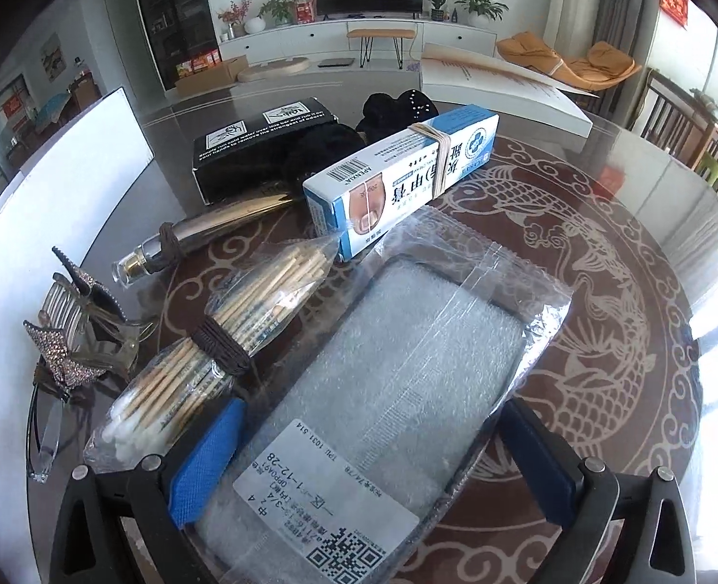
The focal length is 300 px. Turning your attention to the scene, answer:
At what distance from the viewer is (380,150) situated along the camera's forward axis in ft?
0.444

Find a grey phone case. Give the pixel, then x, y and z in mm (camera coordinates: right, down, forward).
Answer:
(396, 407), at (13, 41, 101)

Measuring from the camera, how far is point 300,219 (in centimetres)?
17.2

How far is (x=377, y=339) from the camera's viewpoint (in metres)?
0.117

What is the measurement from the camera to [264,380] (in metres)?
0.121

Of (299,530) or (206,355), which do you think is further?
(206,355)

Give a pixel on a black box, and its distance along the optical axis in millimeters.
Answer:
(265, 140), 169 millimeters

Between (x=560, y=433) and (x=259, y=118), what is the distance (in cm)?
26.7

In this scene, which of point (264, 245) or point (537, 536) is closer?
point (537, 536)

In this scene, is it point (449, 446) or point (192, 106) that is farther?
point (192, 106)

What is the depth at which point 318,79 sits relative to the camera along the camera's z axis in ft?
1.067

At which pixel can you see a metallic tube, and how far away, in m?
(197, 237), 0.155 m

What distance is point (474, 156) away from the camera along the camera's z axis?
17.6 centimetres

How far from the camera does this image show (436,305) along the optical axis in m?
0.124

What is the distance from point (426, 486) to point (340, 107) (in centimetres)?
31.3

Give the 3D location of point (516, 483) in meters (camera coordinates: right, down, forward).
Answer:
(0.063, 0.076, 0.090)

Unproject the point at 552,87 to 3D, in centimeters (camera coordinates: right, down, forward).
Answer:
(26.4, -29.5, 27.9)

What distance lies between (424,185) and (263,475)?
6.33 inches

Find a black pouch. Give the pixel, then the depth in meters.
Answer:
[400,106], 0.170 meters

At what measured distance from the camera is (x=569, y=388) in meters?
0.108

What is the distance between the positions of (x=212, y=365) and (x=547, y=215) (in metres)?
0.209

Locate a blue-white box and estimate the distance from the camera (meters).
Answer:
(405, 169), 0.137 meters
